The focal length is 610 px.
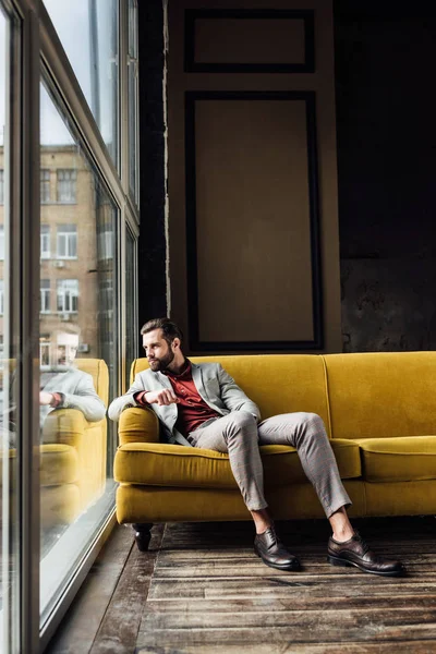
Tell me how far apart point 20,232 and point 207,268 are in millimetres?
3060

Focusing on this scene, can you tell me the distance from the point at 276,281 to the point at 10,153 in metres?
3.26

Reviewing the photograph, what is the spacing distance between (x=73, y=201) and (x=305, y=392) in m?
1.65

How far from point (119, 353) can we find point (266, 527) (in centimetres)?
141

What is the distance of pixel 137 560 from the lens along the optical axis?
2461 mm

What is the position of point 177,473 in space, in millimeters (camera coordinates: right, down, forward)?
(-171, 612, 2547)

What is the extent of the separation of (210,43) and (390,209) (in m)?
2.11

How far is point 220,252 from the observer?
15.1ft

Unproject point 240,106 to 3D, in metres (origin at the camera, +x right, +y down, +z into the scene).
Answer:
(0.17, -1.69, 4.68)

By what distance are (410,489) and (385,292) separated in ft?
9.60

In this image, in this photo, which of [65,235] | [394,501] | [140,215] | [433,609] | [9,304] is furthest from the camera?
[140,215]

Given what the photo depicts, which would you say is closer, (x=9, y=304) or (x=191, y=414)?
(x=9, y=304)

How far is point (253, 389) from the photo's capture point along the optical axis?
330 centimetres

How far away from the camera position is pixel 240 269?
15.1 feet

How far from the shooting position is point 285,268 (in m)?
4.63

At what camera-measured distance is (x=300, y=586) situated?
6.97 ft

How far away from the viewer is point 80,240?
97.0 inches

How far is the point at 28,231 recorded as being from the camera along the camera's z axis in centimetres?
160

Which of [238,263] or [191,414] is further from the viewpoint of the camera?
[238,263]

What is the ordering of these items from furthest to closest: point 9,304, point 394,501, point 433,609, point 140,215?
1. point 140,215
2. point 394,501
3. point 433,609
4. point 9,304

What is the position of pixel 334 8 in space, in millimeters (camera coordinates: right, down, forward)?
(1046, -2872, 5496)

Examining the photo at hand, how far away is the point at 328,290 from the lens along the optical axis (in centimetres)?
462

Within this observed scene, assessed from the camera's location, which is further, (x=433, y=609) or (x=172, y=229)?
(x=172, y=229)
